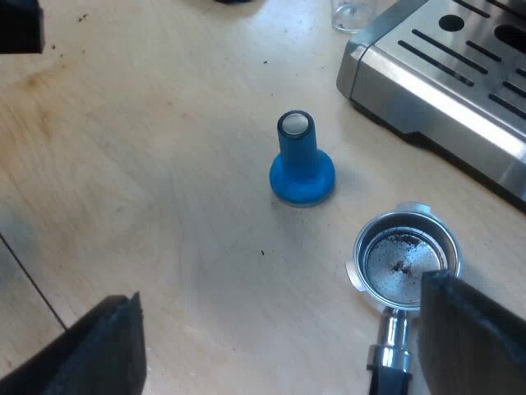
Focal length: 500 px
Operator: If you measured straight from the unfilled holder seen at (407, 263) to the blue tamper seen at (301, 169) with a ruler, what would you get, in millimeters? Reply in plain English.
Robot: From the unfilled holder seen at (407, 263) to the blue tamper seen at (301, 169) it is 103 mm.
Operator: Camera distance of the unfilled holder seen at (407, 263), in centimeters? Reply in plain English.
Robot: Relative to the camera, the unfilled holder seen at (407, 263) sits at a depth of 30 cm.
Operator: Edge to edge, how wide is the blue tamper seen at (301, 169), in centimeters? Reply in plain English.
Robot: A grasp on the blue tamper seen at (301, 169) requires a jaw opening of about 4 cm.
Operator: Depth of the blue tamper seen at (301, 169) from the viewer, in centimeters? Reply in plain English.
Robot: The blue tamper seen at (301, 169) lies at roughly 36 cm from the camera.
